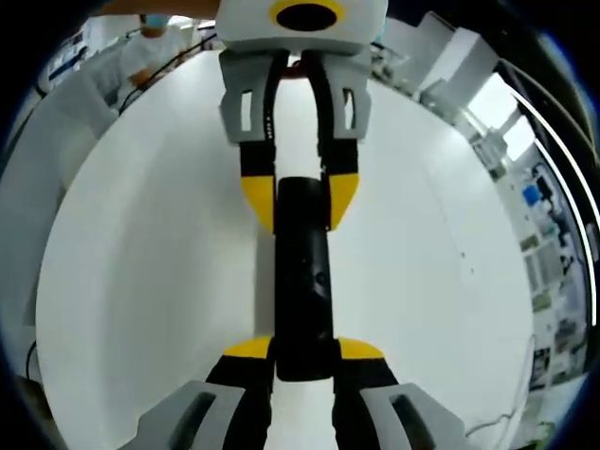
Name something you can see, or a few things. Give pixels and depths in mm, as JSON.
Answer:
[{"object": "remote control", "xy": [302, 281], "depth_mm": 122}]

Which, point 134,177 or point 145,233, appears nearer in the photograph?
point 145,233

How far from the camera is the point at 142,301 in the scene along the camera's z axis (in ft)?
0.39

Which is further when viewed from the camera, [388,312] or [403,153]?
[403,153]

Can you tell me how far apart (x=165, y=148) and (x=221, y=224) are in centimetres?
14.1

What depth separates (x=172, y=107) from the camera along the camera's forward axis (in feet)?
0.80

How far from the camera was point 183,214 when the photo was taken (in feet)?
0.55

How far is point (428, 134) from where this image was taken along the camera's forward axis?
1.485 feet

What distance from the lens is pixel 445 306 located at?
19.2cm

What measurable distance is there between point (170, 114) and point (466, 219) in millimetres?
568

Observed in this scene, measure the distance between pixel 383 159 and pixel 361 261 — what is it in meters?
0.19

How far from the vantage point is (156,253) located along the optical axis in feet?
0.47

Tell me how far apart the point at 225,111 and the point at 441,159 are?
1.619 ft

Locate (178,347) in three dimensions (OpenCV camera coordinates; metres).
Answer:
(-0.095, 0.093, 0.113)

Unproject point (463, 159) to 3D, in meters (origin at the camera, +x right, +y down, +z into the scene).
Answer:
(0.554, -0.236, 0.487)

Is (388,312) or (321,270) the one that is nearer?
(321,270)

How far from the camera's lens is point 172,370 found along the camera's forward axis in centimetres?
10.1

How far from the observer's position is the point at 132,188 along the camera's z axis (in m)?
0.16
